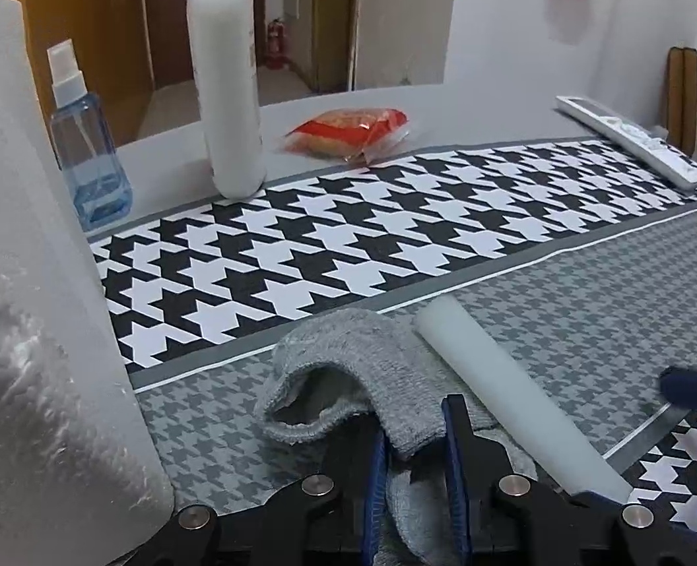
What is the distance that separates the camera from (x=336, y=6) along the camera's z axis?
216.8 cm

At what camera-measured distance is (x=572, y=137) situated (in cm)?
33.2

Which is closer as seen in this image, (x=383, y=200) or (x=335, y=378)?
(x=335, y=378)

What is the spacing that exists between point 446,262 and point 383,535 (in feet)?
0.445

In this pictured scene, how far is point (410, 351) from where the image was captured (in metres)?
0.142

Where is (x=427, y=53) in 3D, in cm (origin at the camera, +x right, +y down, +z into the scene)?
(24.4, -80.3, 123.6)

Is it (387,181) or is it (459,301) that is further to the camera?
(387,181)

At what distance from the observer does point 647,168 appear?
30.0 cm

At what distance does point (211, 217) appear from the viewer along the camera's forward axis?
0.788 ft

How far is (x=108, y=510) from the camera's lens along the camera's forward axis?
86 millimetres

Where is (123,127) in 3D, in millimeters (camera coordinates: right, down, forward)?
(-1283, -860, 1903)

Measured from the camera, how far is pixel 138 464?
0.326 feet

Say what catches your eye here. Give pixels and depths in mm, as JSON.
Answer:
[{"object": "houndstooth mat", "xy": [609, 305], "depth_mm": 177}, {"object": "pale foam stick", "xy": [516, 403], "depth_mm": 130}, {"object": "red packet", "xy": [352, 126], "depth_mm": 275}]

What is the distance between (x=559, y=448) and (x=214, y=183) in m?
0.259

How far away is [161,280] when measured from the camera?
202 millimetres

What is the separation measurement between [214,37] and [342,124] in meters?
0.124

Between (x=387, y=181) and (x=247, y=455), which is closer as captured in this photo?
(x=247, y=455)

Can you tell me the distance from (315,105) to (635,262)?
310 mm
